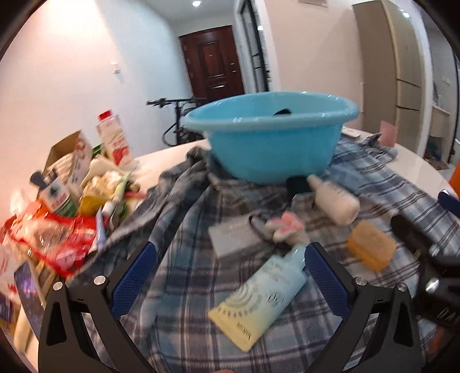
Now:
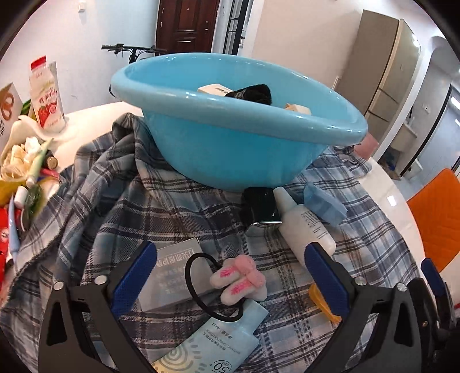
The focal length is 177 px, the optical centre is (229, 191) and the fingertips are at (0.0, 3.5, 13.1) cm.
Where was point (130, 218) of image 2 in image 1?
[208, 208]
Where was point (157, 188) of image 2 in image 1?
[226, 189]
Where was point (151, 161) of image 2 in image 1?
[219, 174]
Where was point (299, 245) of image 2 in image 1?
[331, 208]
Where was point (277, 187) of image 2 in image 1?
[310, 175]
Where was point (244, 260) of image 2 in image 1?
[287, 214]
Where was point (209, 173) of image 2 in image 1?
[259, 173]
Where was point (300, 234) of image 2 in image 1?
[329, 198]
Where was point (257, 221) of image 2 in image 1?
[296, 195]
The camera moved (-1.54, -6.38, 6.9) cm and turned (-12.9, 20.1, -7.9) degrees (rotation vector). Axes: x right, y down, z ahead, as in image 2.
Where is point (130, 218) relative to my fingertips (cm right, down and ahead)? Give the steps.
Same point in image 1: (208, 208)
Lens distortion: noticeable, but triangulation still works here
Without the rotation = (208, 208) rotated by (12.9, -20.1, 7.9) degrees = (139, 159)
Shift in y = 159 - 218 = -59 px
Pixels from centre = 159 - 191 = -32 px
Depth = (focal length * move down - pixels from centre * move ahead) / shift = (177 * (-6.38) - (-32) * 6.9) / (-59) = (-1129.26 - (-220.8)) / (-59) = -908.46 / (-59) = 15.4 cm
Right of the camera ~ -9.8 cm
Down from the camera ~ 2.6 cm
Offset = (right, down, depth) - fingertips = (-9.8, 2.6, 15.4) - (0.0, 3.5, 13.1) = (-9.8, -0.9, 2.3) cm
Is that point where the fingertips would close? no
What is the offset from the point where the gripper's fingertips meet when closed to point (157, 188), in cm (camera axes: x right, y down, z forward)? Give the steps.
Same point in image 1: (226, 189)
Lens distortion: small
Without the rotation = (226, 189) rotated by (12.9, -20.1, 7.9) degrees = (163, 141)
Shift in y = 141 - 188 = -47 px
Pixels from centre = 141 - 191 = -50 px
Depth = (focal length * move down - pixels from centre * move ahead) / shift = (177 * (-6.38) - (-50) * 6.9) / (-47) = (-1129.26 - (-345)) / (-47) = -784.26 / (-47) = 16.7 cm
Right of the camera ~ -7.2 cm
Down from the camera ~ -0.3 cm
Offset = (right, down, depth) - fingertips = (-7.2, -0.3, 16.7) - (0.0, 3.5, 13.1) = (-7.2, -3.8, 3.6) cm
Is that point where the fingertips would close? no
